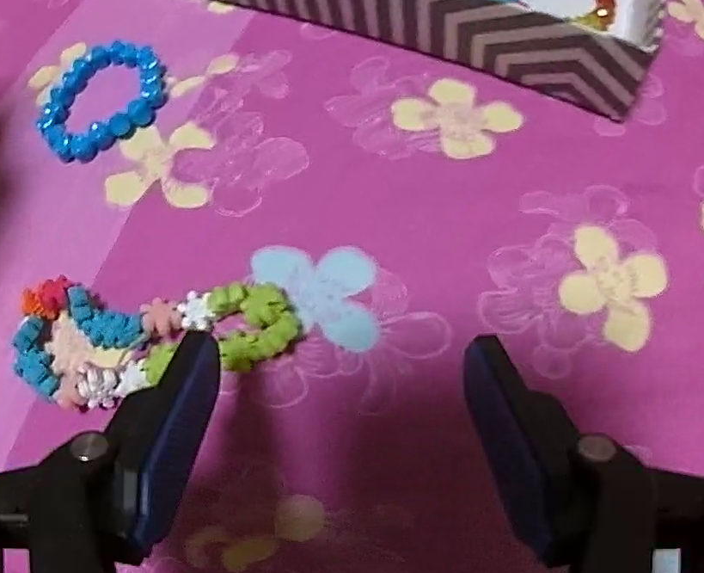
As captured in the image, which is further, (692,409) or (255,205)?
(255,205)

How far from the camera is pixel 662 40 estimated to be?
191 mm

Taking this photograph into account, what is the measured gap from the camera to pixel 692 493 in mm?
72

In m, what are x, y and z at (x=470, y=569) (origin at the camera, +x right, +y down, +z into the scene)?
(0.031, 0.076, 0.123)

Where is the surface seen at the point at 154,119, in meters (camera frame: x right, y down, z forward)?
(-0.079, -0.065, 0.191)

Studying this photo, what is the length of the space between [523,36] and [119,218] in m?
0.16

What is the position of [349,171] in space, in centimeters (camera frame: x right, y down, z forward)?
(-0.1, -3.9, 17.4)

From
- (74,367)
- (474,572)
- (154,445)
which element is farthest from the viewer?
(74,367)

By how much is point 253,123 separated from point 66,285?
8.9 cm

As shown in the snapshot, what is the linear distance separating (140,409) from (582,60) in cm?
16.8

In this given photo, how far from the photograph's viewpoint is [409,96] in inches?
7.31

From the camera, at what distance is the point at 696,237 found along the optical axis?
15.3 centimetres

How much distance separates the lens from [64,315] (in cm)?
15.9

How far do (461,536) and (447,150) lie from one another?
0.404 feet

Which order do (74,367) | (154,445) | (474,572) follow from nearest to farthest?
(154,445), (474,572), (74,367)

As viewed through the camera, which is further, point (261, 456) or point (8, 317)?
point (8, 317)

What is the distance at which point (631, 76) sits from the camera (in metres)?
0.15

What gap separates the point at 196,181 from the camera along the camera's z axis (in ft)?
0.58

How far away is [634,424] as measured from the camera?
133 millimetres

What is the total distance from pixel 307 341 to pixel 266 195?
0.175ft

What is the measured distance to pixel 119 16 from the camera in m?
0.22

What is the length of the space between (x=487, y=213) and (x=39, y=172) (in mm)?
176

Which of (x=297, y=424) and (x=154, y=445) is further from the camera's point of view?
(x=297, y=424)
